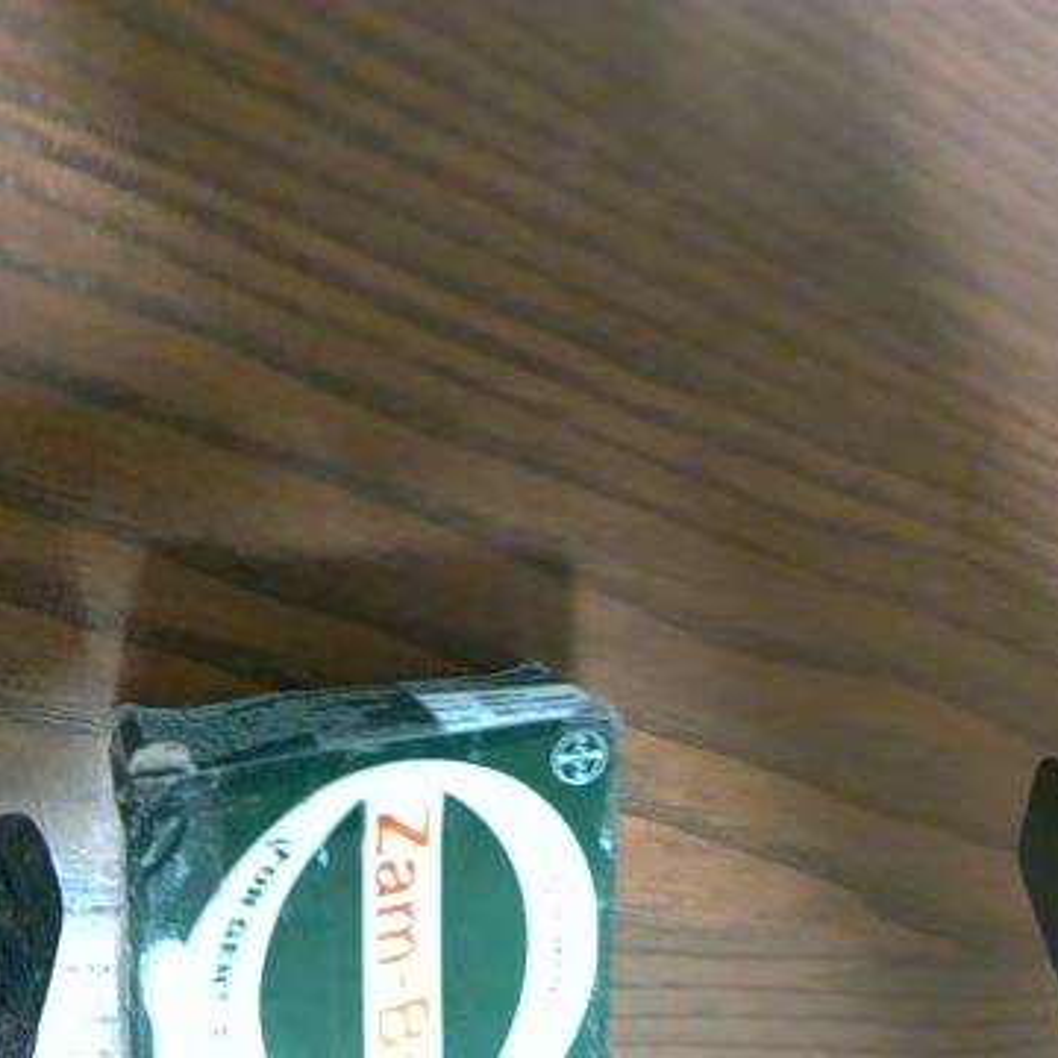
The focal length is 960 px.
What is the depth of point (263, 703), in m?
0.128
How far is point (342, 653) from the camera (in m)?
0.138
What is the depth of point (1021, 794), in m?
0.204
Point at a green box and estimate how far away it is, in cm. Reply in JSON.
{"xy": [374, 824], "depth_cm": 10.6}
